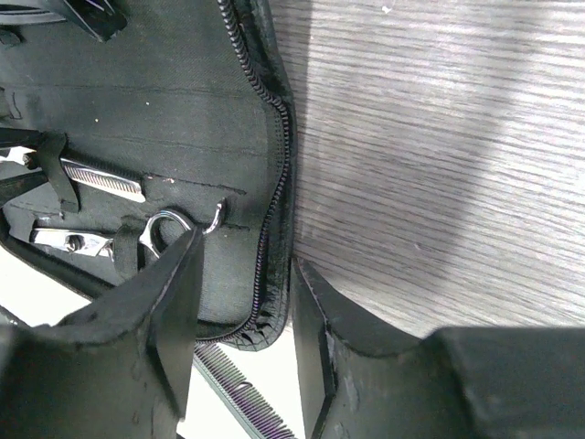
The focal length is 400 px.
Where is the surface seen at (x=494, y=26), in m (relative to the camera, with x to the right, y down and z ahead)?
(0.050, -0.048, 0.103)

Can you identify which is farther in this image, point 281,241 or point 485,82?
point 281,241

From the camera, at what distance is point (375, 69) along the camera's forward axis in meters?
0.118

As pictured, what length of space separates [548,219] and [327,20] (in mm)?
83

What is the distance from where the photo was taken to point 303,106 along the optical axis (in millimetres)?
131

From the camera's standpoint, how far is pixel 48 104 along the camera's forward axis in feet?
0.588

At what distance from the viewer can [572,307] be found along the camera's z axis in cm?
11.5

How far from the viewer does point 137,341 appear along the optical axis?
0.222 feet

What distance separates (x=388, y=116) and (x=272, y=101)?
0.036 m

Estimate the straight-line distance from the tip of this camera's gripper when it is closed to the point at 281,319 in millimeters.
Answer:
29

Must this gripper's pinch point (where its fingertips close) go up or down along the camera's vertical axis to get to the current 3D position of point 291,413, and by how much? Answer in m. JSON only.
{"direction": "down", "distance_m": 0.071}

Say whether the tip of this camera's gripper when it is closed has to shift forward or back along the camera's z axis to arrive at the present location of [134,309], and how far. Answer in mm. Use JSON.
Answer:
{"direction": "back", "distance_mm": 60}

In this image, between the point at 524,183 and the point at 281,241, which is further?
the point at 281,241

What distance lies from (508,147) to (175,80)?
0.366 feet

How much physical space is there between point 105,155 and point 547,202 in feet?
0.547

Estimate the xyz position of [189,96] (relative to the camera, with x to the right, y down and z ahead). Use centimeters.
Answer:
(-3.8, -4.6, 14.3)

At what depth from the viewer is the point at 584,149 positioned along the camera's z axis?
103mm

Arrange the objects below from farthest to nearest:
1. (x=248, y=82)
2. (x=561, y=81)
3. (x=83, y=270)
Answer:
(x=83, y=270) > (x=248, y=82) > (x=561, y=81)

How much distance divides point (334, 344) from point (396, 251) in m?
0.060

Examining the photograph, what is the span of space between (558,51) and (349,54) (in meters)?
0.051

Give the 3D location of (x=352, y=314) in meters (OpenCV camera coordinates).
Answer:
(0.013, 0.022, 0.091)

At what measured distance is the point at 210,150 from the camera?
0.484ft

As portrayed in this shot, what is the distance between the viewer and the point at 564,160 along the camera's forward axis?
0.346ft

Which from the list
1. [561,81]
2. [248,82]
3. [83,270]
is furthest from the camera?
[83,270]

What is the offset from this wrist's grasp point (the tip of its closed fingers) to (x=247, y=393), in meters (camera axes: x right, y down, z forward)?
(-0.006, 0.066, 0.039)

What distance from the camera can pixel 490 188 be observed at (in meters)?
0.115
